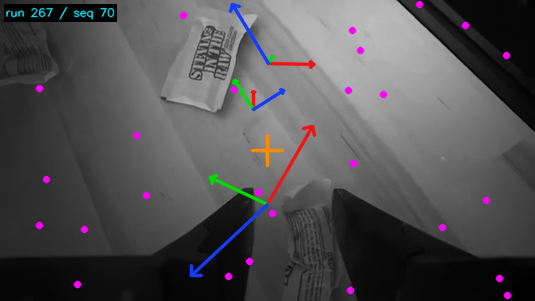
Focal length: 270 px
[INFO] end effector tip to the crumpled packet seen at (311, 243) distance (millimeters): 17
